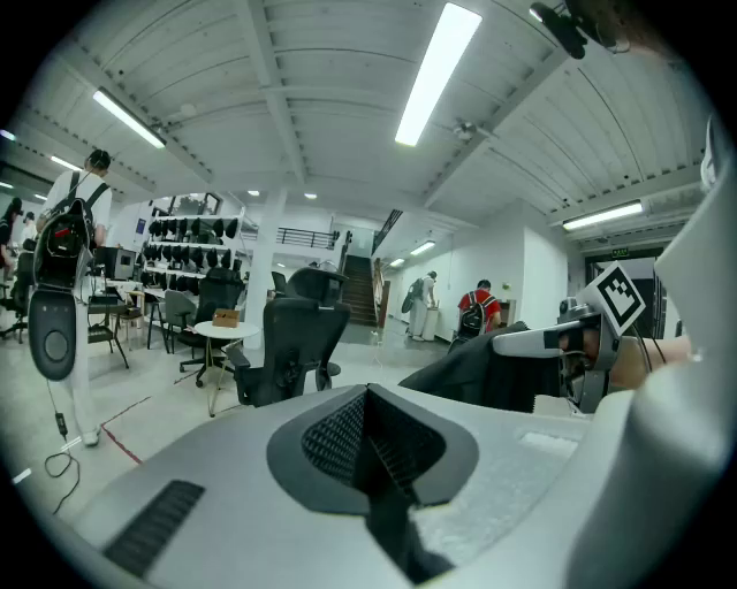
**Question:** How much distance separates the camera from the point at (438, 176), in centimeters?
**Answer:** 209.0

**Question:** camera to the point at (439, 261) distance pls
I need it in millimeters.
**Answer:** 4268

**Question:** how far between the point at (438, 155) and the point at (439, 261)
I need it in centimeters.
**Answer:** 287.5

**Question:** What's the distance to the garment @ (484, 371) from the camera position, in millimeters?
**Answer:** 181

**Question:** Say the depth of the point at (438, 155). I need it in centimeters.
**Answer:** 170.1

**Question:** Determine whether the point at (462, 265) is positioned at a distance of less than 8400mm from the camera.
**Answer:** Yes

